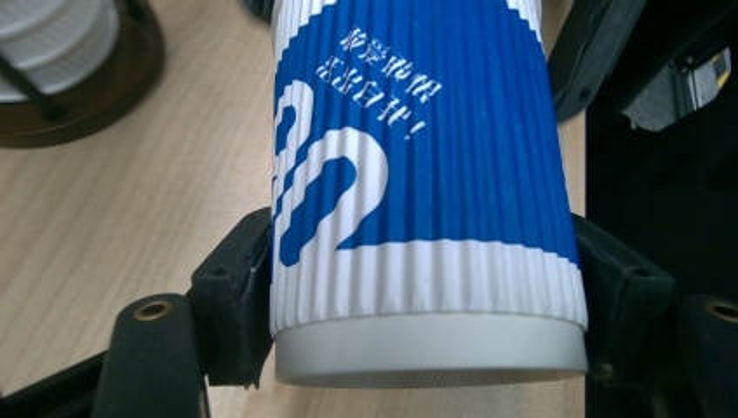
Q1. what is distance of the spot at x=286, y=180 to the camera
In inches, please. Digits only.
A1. 2.7

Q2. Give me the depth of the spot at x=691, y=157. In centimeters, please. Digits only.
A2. 22.1

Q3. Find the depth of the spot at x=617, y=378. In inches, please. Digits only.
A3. 2.8

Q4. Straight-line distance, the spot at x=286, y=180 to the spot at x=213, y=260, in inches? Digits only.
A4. 0.9

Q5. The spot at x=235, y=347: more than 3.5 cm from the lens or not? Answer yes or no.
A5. Yes.

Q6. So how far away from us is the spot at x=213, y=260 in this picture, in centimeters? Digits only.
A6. 7.3

